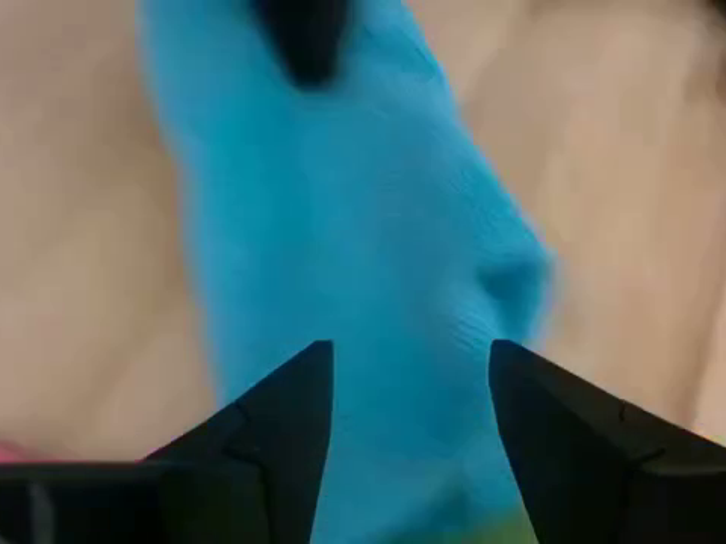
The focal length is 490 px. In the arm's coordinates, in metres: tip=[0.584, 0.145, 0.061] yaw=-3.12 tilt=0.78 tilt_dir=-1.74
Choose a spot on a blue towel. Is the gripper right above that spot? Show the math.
Blue towel: pixel (365, 247)
Spot straight below the gripper: (378, 393)
Gap right in the image ≈ -0.006 m
Gap up in the image ≈ 0.044 m
Image right, in the arm's axes = (cos(yaw), sin(yaw)) = (cos(-3.12), sin(-3.12)) = (-1.000, -0.022)
Image up, in the arm's axes = (-sin(yaw), cos(yaw)) = (0.022, -1.000)
Move = gap right × image right + gap up × image up = -0.006 × (-1.000, -0.022) + 0.044 × (0.022, -1.000) = (0.007, -0.044) m
Goal = tip + move = (0.584, 0.145) + (0.007, -0.044) = (0.591, 0.101) m
Length of the move = √(0.007² + (-0.044)²) = 0.045 m
Lined up (within 0.02 m)? 0.045 ≥ 0.02, so no
